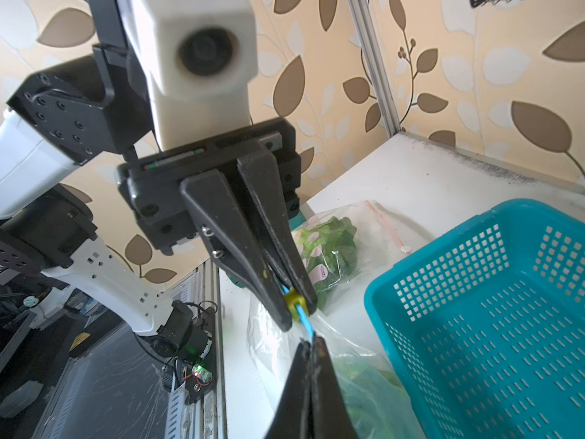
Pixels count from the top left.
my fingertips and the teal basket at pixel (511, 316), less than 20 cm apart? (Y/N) N.
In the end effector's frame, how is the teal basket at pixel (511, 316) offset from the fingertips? 28.3 cm right, 18.2 cm down and 18.7 cm forward.
